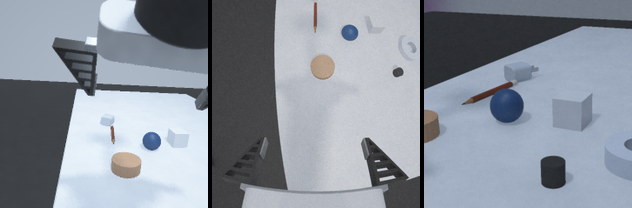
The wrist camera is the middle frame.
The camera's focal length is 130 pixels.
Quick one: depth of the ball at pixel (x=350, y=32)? ~25.7 cm
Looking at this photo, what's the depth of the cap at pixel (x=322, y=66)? ~27.8 cm
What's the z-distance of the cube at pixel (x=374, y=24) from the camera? ~25.5 cm
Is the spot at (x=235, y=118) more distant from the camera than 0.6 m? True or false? true
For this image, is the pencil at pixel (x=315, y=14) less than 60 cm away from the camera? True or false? true
